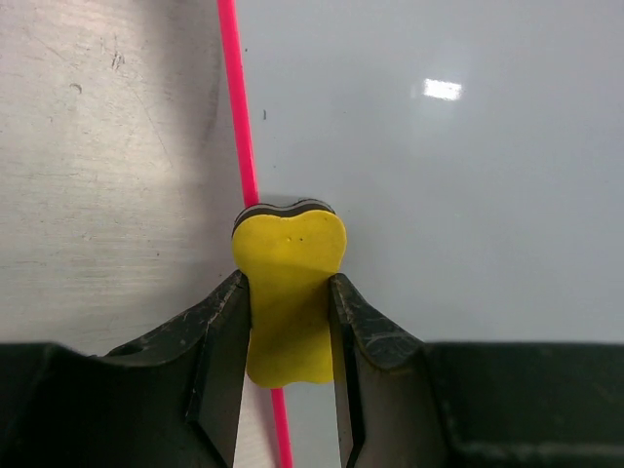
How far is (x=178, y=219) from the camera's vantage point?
0.553 feet

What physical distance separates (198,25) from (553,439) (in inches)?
7.57

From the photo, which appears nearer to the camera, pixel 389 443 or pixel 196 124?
pixel 389 443

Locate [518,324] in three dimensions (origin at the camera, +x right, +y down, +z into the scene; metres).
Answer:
(0.113, 0.046, 0.201)

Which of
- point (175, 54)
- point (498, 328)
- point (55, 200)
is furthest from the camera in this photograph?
point (498, 328)

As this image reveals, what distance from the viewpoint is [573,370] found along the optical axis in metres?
0.032

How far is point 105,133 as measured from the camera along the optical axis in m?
0.151

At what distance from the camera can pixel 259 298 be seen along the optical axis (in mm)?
136

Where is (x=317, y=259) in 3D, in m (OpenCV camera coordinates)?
(0.004, 0.008, 0.133)

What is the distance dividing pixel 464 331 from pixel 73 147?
0.197 m

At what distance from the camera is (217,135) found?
0.178 m

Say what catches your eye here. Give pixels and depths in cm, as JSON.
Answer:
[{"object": "yellow sponge", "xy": [290, 283], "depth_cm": 13.5}]

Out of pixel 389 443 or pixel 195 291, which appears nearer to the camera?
pixel 389 443

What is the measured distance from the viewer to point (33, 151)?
13.8 cm

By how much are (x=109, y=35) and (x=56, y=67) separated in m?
0.025

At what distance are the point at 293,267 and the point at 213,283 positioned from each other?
0.060 meters

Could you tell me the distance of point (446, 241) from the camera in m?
0.170

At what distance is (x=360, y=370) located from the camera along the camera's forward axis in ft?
0.229
